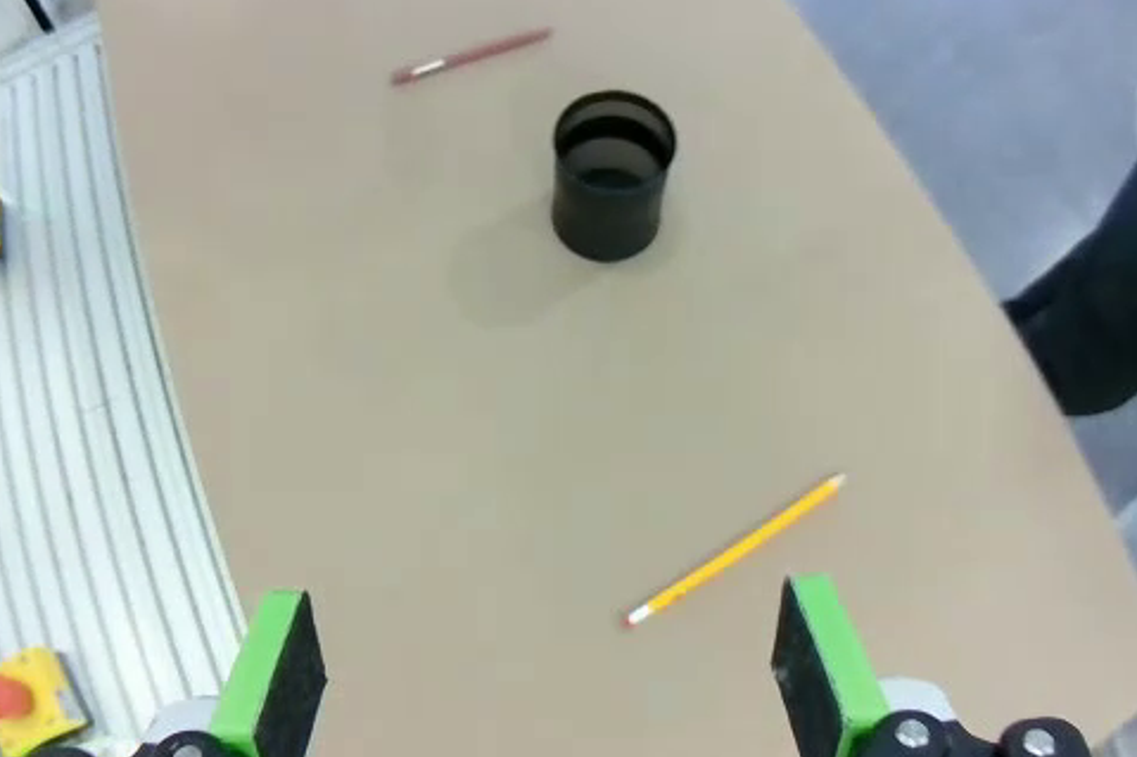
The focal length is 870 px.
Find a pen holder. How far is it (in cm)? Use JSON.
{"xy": [615, 138], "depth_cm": 60.8}
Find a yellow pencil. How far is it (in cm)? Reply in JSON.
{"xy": [827, 487], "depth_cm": 56.1}
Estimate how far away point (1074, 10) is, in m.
1.949
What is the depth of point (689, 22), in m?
0.713
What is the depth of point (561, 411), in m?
0.591
